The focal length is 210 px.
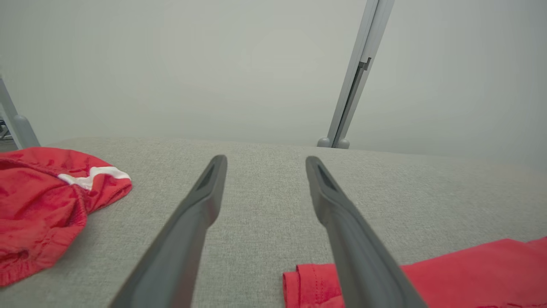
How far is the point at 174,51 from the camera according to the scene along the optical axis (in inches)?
21.51

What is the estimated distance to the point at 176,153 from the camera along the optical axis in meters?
0.331

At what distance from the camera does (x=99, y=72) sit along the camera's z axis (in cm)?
56.2

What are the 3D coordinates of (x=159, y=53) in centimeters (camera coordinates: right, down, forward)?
(-29.9, -25.2, 54.7)

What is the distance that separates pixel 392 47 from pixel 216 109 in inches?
21.14

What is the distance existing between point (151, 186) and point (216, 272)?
5.58 inches

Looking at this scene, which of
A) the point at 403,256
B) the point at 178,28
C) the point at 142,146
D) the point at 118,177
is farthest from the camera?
the point at 178,28

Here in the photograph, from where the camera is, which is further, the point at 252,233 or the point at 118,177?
the point at 118,177

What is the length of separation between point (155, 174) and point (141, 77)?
43.3cm

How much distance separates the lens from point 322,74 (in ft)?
1.966

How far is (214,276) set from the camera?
17.4 cm

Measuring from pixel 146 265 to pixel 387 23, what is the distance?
2.264ft

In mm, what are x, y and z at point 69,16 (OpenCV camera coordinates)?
(-502, -328, 486)

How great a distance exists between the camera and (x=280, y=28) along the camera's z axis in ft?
1.748

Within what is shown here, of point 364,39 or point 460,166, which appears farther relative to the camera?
point 364,39

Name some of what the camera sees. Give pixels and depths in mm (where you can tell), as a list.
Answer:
- posts (331, 142)
- red cloth (47, 201): 197 mm

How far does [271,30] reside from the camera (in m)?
0.534

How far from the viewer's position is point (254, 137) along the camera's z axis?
0.696 metres
